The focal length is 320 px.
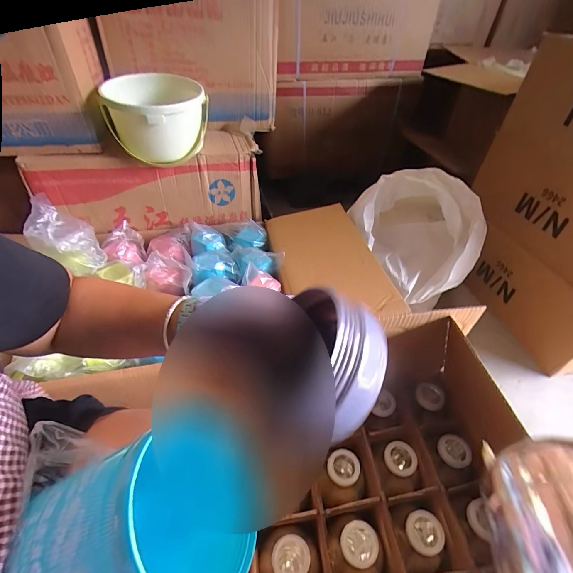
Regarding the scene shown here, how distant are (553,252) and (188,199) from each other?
104.1 cm

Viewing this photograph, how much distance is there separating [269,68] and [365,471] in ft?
3.436

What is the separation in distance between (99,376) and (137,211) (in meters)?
0.476

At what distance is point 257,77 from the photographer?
911 millimetres

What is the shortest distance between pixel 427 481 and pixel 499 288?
785 millimetres

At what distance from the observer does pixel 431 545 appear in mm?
466

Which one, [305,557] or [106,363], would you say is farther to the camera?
[106,363]

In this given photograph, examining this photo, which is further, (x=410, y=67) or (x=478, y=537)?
(x=410, y=67)

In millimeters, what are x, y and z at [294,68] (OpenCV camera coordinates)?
(30, -847, 1231)

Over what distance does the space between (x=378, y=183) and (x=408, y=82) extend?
0.704 meters

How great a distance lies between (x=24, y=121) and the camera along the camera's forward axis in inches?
26.74

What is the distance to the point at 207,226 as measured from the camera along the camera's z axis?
0.883 metres

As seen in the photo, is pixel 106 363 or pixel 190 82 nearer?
pixel 106 363

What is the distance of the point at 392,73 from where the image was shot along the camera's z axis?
47.13 inches

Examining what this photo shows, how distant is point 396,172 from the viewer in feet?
2.783

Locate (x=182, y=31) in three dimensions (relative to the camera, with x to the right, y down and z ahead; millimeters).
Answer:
(-256, -628, 782)

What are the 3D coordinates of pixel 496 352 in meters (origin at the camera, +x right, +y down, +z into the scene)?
(0.713, 0.223, 1.074)

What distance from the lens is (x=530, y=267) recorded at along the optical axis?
96.7 cm

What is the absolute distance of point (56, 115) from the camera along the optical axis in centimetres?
69.6

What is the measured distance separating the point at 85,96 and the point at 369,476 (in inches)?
37.90

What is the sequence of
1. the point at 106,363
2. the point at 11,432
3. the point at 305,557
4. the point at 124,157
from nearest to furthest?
the point at 11,432
the point at 305,557
the point at 106,363
the point at 124,157

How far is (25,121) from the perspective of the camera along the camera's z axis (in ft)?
2.236

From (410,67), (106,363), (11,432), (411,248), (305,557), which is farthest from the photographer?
(410,67)
